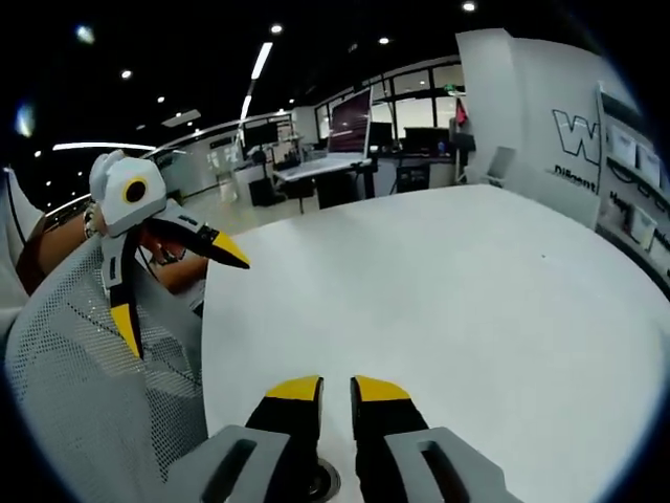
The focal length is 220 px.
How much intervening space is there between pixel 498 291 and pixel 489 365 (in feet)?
0.403

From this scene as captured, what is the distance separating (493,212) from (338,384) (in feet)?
1.902

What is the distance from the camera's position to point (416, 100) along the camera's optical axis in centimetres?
247.2

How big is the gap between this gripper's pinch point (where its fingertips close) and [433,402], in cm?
9.7

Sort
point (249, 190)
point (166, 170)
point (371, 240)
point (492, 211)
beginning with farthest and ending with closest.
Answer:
point (166, 170), point (249, 190), point (492, 211), point (371, 240)

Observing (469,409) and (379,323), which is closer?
(469,409)

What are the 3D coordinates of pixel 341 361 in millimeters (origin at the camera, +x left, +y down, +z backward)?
(-4, 91, -199)

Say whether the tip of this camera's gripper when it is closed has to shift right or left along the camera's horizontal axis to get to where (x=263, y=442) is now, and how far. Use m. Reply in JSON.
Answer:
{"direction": "left", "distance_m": 0.026}

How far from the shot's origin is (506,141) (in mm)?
1269

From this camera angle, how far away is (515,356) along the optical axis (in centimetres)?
16.2

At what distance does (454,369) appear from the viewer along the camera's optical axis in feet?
0.562

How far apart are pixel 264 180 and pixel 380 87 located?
99.70 inches

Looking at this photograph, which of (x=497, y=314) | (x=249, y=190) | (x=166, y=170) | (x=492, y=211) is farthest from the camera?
(x=166, y=170)

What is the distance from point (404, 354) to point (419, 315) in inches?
2.21

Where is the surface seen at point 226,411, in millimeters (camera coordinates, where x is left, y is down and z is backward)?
(102, 134, -153)

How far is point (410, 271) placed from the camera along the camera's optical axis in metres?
0.303

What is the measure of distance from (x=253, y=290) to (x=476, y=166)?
224.1cm

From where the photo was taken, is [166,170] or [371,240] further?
[166,170]

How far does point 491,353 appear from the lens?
0.571 ft

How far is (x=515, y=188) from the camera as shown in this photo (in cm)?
127.9

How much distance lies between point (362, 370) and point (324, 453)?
85mm

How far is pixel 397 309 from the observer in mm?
247

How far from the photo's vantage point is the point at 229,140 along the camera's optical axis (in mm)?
3750

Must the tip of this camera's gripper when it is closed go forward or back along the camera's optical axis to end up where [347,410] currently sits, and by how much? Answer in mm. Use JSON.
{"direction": "forward", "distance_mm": 30}

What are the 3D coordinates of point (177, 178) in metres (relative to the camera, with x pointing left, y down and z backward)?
(3.415, -1.849, -3.555)

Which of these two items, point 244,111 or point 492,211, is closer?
point 492,211

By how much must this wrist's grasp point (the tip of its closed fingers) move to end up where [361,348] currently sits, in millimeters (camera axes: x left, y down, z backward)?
(-20, 20, -83)
